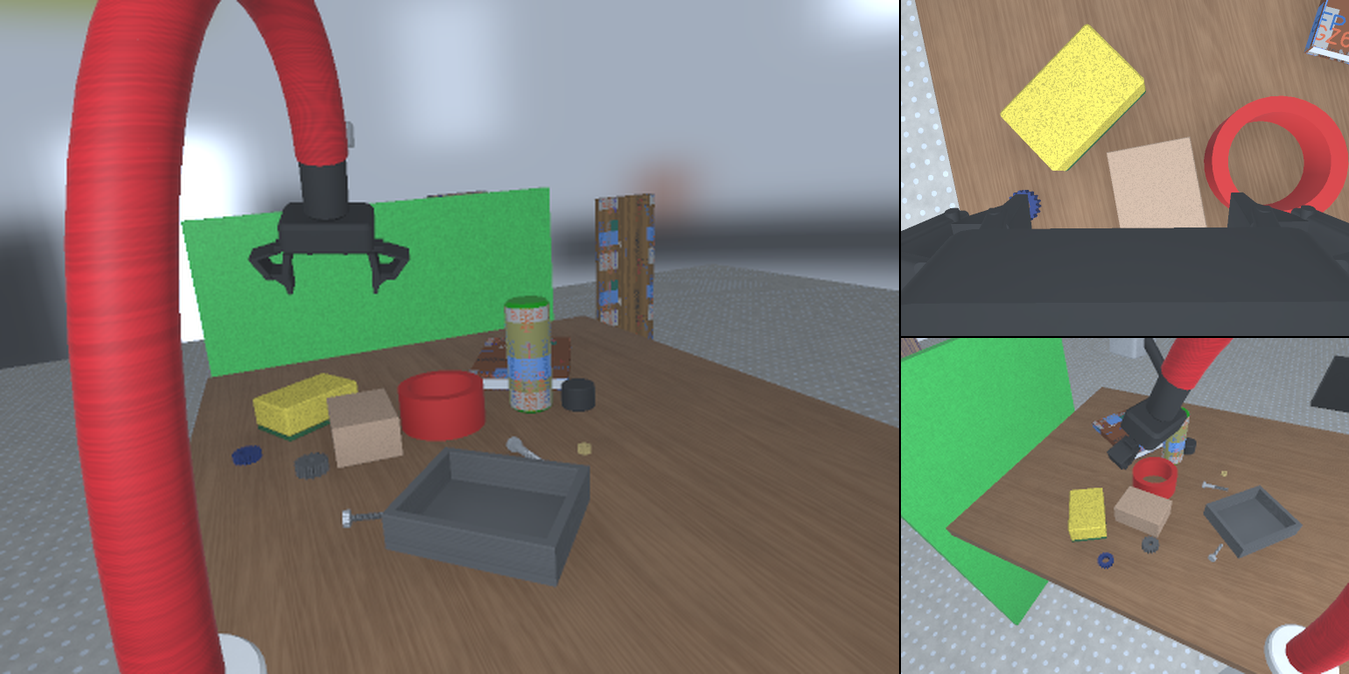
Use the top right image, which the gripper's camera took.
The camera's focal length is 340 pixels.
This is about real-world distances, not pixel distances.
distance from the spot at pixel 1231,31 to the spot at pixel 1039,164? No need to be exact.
approx 9 inches

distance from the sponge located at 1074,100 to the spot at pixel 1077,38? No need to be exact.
approx 2 inches

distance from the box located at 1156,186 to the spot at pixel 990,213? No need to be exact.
approx 7 inches

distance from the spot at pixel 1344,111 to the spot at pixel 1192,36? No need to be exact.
approx 6 inches

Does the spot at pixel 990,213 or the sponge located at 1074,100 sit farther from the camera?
It's the sponge located at 1074,100.

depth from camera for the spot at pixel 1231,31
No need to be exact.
Roughly 12 inches from the viewpoint.

